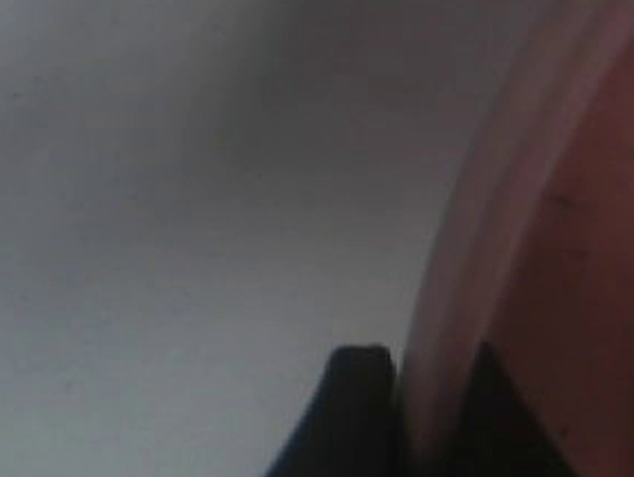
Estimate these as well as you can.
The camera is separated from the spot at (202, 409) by 214 mm.
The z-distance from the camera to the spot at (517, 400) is 102 mm.
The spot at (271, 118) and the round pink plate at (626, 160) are 87 mm apart.
